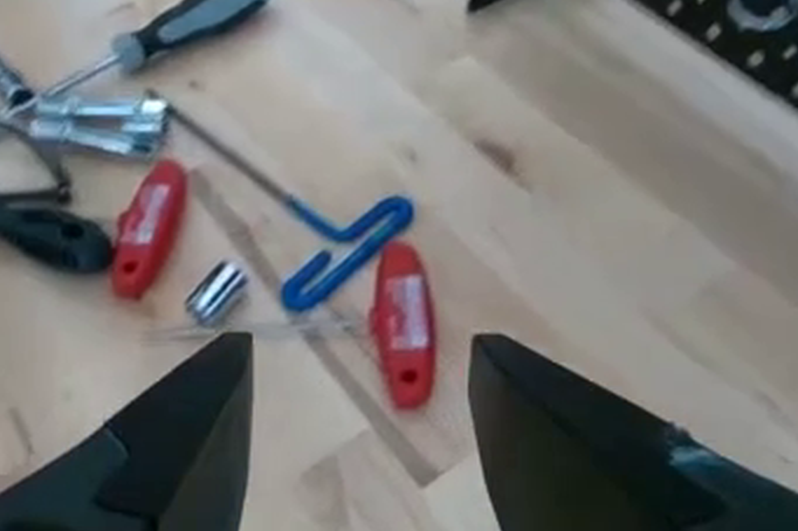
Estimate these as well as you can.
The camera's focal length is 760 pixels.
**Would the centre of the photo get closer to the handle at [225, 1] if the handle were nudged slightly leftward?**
no

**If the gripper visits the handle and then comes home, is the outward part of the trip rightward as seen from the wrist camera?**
no

